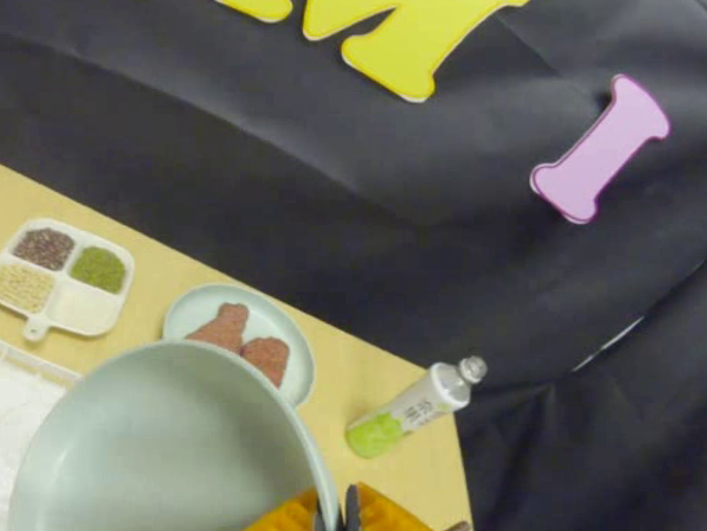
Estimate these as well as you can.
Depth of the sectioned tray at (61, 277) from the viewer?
About 46.6cm.
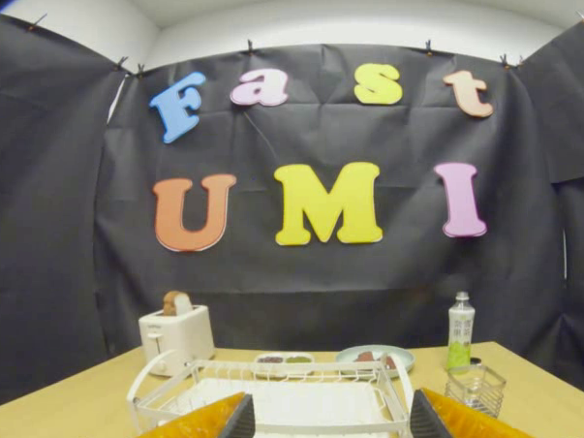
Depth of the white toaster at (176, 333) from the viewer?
About 63.0cm.
